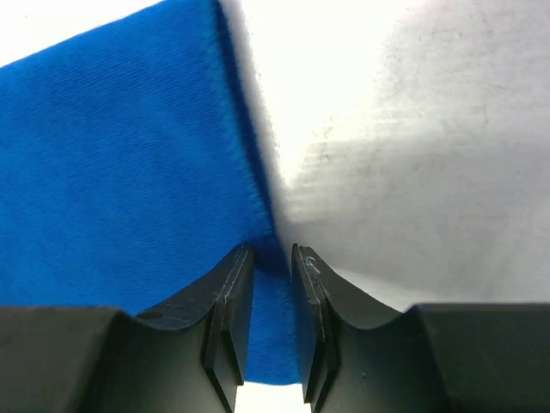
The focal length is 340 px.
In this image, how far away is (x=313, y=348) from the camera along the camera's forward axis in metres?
0.085

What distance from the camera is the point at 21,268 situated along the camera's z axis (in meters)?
0.197

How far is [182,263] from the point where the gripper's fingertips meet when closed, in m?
0.043

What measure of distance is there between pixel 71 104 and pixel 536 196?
0.598ft

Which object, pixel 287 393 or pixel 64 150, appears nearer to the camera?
pixel 64 150

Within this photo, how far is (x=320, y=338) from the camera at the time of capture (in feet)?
0.242

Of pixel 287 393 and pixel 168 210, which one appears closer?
pixel 168 210

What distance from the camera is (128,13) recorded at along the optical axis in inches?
5.37

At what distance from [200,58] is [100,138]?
2.30 inches

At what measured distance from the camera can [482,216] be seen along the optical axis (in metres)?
0.124

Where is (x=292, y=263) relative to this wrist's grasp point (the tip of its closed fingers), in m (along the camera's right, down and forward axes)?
(0.011, 0.006, -0.007)

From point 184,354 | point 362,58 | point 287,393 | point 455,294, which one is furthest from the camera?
point 287,393

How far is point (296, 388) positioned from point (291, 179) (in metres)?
0.124

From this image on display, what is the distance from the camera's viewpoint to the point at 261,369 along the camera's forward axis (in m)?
0.172

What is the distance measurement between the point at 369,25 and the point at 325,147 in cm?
4.4

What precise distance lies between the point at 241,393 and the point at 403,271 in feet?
0.433

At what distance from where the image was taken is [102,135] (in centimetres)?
14.4

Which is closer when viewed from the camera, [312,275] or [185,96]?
[312,275]

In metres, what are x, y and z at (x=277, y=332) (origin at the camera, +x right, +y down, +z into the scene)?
(0.002, 0.060, 0.160)

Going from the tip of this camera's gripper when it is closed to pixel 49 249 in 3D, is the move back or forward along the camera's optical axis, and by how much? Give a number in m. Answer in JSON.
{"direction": "forward", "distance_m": 0.033}

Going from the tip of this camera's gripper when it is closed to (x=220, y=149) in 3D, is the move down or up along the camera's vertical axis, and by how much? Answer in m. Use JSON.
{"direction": "up", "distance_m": 0.041}

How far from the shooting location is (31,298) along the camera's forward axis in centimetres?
20.6

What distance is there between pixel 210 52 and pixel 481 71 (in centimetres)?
9.1

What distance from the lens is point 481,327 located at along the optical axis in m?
0.032

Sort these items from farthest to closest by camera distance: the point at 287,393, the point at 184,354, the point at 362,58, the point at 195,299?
1. the point at 287,393
2. the point at 362,58
3. the point at 195,299
4. the point at 184,354

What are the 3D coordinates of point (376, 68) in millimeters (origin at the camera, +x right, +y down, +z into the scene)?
(36, -47, 117)

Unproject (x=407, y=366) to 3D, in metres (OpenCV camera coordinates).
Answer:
(0.014, 0.017, 0.036)
